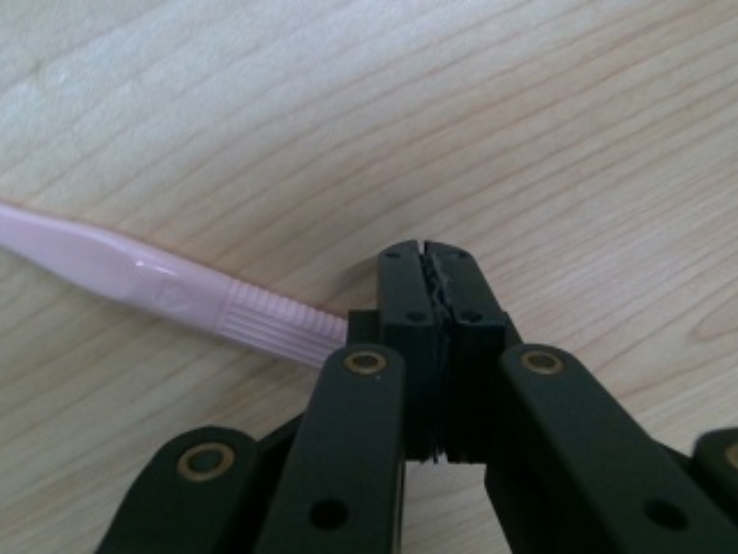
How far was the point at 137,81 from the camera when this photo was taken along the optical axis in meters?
0.092

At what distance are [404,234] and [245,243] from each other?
3.4 centimetres

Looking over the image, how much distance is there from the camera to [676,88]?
4.55 inches

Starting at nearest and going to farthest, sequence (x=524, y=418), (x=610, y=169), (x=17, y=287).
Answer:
(x=524, y=418) → (x=17, y=287) → (x=610, y=169)

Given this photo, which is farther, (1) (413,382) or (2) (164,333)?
(2) (164,333)

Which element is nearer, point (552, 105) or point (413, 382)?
point (413, 382)

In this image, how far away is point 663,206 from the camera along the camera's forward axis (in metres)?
0.121

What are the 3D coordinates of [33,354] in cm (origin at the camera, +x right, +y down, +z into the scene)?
(-6.6, 1.5, 9.8)

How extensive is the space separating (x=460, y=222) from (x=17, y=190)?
0.087 metres

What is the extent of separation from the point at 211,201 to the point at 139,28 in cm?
3.3

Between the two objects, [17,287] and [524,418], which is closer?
[524,418]

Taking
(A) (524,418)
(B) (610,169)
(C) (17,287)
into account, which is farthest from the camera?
(B) (610,169)

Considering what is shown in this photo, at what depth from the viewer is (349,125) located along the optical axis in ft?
0.333

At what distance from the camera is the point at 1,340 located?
3.78 inches

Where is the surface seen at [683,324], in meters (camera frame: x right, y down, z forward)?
(0.082, 0.012, 0.129)

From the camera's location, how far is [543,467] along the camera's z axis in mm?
60

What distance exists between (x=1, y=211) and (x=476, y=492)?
120mm

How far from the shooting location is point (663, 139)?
117mm

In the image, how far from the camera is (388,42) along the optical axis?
3.94 inches

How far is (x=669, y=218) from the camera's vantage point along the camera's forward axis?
0.122 meters

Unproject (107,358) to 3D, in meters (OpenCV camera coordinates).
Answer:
(-0.053, 0.016, 0.101)
